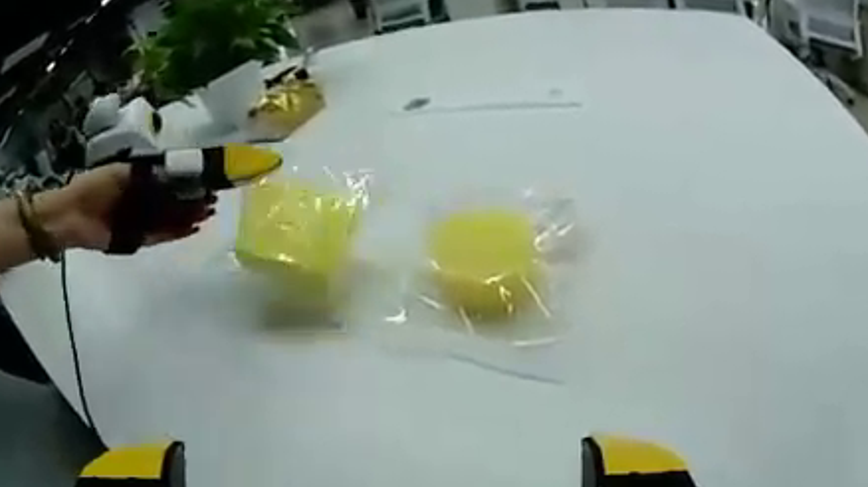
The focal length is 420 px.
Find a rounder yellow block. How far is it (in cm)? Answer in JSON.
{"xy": [486, 268], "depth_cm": 27.0}
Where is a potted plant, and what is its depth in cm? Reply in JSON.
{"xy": [213, 42], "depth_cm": 70.7}
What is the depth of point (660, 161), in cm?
33.9
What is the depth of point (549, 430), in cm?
21.1
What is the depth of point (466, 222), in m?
0.304
